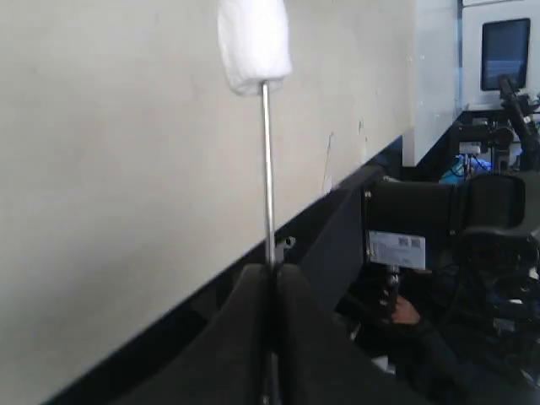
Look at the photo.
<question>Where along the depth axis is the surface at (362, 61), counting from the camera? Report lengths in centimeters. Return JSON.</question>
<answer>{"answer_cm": 52.9}</answer>
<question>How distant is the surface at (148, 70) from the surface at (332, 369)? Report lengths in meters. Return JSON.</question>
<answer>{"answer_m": 0.184}</answer>
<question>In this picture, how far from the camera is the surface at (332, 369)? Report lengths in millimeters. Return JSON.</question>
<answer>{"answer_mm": 69}</answer>
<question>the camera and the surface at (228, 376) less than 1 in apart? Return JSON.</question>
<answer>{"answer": false}</answer>
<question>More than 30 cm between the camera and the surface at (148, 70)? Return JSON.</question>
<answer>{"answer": false}</answer>
